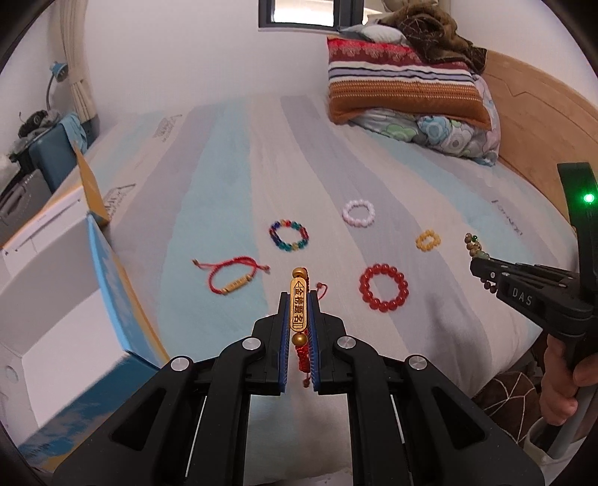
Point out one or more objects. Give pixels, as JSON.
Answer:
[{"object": "red cord bracelet", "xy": [298, 312]}, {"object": "open box", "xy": [63, 336]}]

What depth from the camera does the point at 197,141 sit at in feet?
2.233

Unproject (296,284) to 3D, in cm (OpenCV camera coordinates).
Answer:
(0.0, 2.1, 12.5)

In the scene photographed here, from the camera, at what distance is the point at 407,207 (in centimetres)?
43.4

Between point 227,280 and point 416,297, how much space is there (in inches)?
10.39

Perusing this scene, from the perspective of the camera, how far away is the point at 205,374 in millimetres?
66

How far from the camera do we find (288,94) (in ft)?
3.378

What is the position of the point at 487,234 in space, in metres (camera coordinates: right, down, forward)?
(0.431, -0.026, 0.386)

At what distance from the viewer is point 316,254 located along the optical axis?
1.110 ft

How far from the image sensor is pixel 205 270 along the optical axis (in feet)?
1.008

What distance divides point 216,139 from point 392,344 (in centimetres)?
75.3

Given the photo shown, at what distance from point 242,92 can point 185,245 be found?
102.5cm

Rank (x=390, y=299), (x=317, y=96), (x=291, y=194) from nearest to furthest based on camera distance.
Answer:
(x=390, y=299) → (x=291, y=194) → (x=317, y=96)

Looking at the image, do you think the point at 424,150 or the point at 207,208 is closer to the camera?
the point at 207,208

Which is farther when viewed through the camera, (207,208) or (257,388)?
(207,208)

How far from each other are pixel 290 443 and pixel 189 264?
271 millimetres

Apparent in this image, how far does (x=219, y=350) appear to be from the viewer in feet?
0.770

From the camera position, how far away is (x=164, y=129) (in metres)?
0.774
